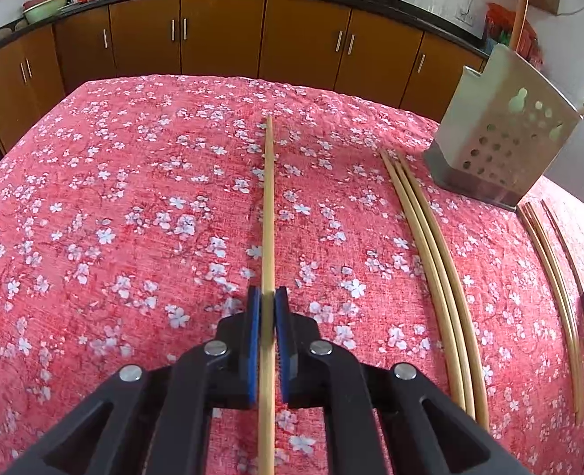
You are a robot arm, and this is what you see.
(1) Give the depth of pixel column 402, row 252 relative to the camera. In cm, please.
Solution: approx. 16.3 centimetres
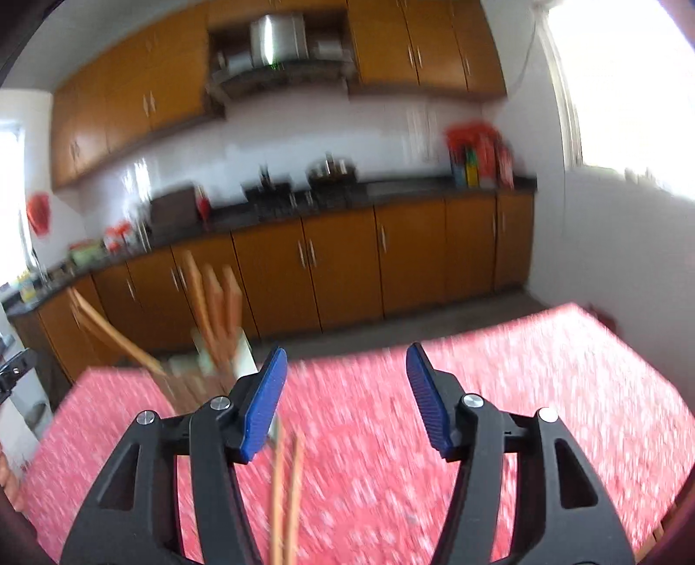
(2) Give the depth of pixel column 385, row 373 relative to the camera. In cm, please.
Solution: approx. 40.9 centimetres
